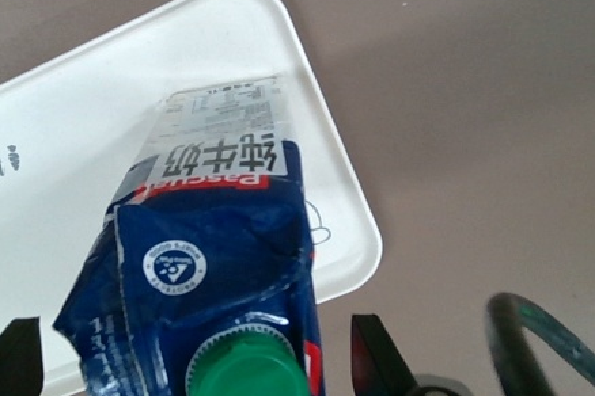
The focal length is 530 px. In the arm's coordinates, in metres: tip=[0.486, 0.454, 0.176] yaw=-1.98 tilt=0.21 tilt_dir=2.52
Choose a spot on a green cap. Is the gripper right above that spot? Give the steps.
Green cap: pixel (247, 381)
Going straight down, the gripper lands at: (196, 324)
Error right in the picture ~ 0.017 m
Error up in the picture ~ 0.017 m, after correcting for the viewing angle (in raw pixels, the point is below the landing spot)
Picture right, in the arm's axes = (cos(yaw), sin(yaw)) = (cos(-1.98), sin(-1.98)) = (-0.398, -0.917)
Picture up, in the arm's axes = (-sin(yaw), cos(yaw)) = (0.917, -0.398)
Move = error right * picture right + error up * picture up = 0.017 * (-0.398, -0.917) + 0.017 * (0.917, -0.398) = (0.009, -0.022) m
Target = tip + move = (0.486, 0.454) + (0.009, -0.022) = (0.495, 0.432) m
Distance to move = sqrt(0.009**2 + (-0.022)**2) = 0.024 m
Lined up (within 0.02 m)? 0.024 >= 0.02, so no
